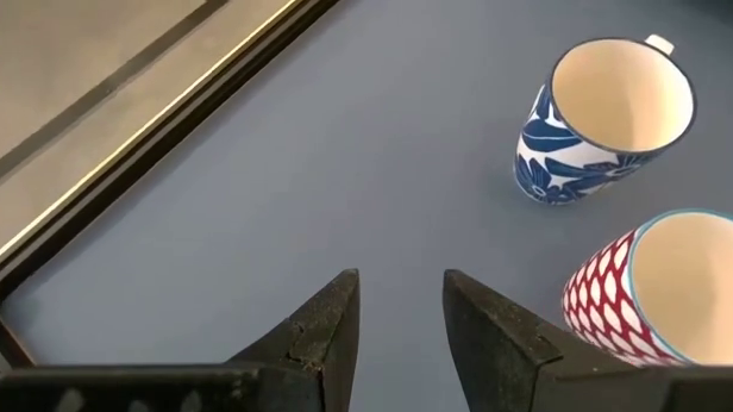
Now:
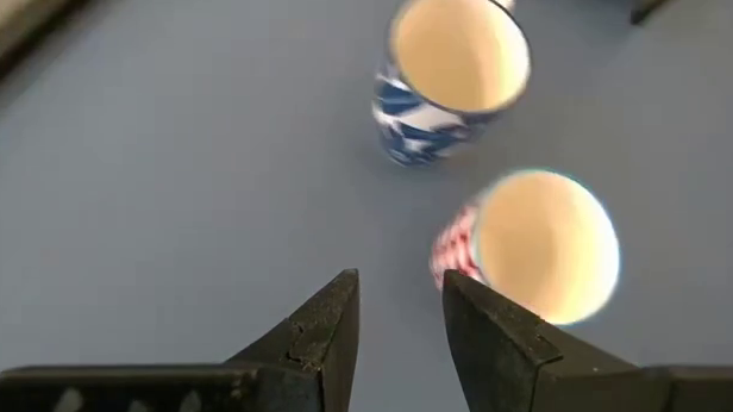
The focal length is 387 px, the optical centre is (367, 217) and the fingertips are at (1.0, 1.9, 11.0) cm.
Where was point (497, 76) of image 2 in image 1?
[657, 119]
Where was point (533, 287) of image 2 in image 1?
[691, 330]
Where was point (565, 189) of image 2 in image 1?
out of view
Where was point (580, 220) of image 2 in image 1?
out of view
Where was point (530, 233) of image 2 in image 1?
[689, 276]
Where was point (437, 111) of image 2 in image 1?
[591, 148]
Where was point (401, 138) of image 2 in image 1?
[546, 174]
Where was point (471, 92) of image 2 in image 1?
[624, 133]
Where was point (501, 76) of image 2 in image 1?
[662, 119]
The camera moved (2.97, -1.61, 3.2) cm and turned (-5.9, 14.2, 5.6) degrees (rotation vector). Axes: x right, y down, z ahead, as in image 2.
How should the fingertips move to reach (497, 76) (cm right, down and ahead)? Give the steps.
Same point in image 1: (657, 119)
Lens distortion: small, but the point shifts too little to triangulate reliably
Depth by eye ≈ 23.7 cm
Right of the camera ≈ 8.1 cm
Down from the camera ≈ -8.7 cm
Offset = (right, down, depth) - fingertips = (8.1, -8.7, 23.7) - (1.0, 1.9, 11.0) = (7.1, -10.6, 12.7) cm
Between the fingers? no
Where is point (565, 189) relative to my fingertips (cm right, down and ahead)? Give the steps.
Same point in image 1: out of view, so can't triangulate
Depth by eye ≈ 21.3 cm
Right of the camera = (x - centre x) * depth / focal length = (565 - 367) * 21.3 / 387 = 10.9 cm
Down from the camera = (y - centre y) * depth / focal length = (189 - 217) * 21.3 / 387 = -1.5 cm
Offset = (right, down, depth) - fingertips = (10.9, -1.5, 21.3) - (1.0, 1.9, 11.0) = (9.9, -3.4, 10.3) cm
Between the fingers? no
